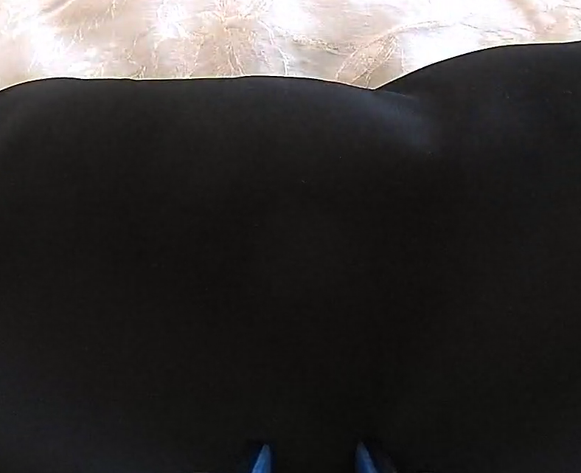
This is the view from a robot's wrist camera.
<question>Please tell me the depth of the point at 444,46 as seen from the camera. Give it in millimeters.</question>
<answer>About 184 mm.</answer>
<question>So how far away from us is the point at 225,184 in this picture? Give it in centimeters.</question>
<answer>14.0 cm from the camera.</answer>
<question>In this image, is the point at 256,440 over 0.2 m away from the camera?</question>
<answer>no</answer>
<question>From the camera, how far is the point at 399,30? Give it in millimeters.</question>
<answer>I'd say 189 mm.</answer>
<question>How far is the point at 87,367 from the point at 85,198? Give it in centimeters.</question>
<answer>Somewhere around 4.8 cm.</answer>
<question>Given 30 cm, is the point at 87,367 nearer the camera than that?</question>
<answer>yes</answer>
